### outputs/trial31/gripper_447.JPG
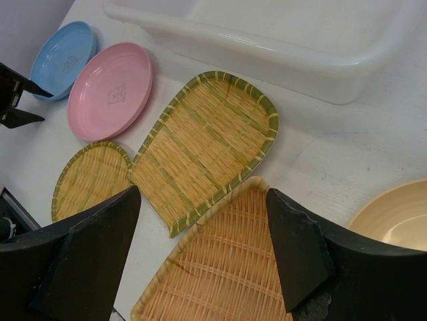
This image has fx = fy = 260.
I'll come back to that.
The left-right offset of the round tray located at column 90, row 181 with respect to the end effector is 8.1 in left.
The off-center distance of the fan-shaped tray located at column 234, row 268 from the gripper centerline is 1.2 in right.
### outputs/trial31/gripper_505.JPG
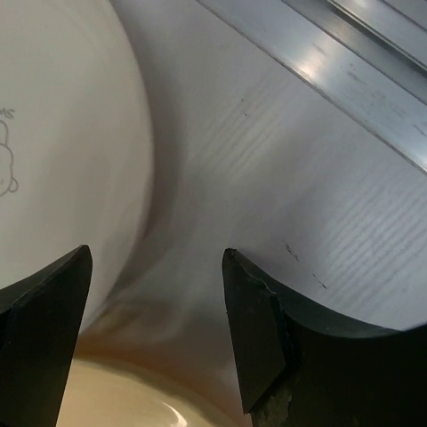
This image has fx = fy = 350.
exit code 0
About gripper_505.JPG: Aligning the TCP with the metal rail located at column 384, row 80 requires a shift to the right.
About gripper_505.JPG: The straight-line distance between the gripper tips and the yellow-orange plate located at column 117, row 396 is 3.1 in.
